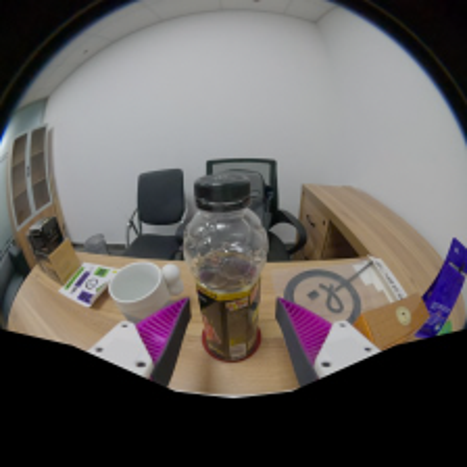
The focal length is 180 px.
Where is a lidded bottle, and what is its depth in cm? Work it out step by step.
Pixel: (226, 272)
Edge pixels: (190, 267), (261, 267)
Apparent span = 261 - 190 = 71 px
True span ~ 5.6 cm
Distance from the camera = focal length * true span / apparent span = 180 * 5.6 / 71 = 14.2 cm
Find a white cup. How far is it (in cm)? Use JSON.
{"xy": [136, 284], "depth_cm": 26.9}
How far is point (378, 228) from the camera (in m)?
0.54
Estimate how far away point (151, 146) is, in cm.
128.5
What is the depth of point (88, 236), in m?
1.73
